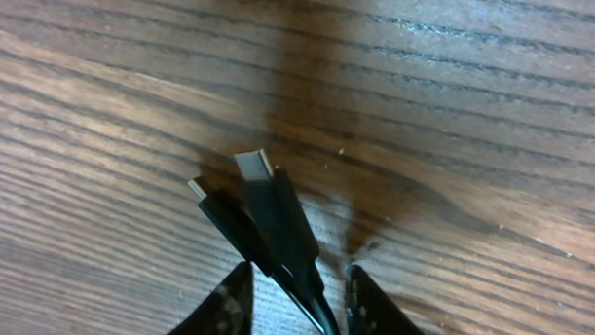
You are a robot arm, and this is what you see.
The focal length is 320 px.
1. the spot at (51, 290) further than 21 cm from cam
No.
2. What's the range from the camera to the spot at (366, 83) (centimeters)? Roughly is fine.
Around 8 cm.
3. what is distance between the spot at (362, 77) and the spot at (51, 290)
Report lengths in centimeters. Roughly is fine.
Around 14 cm.
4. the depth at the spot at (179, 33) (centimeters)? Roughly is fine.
Around 8 cm.
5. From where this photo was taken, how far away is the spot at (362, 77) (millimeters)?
Around 84 mm.
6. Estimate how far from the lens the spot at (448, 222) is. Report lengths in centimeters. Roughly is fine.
Around 10 cm.
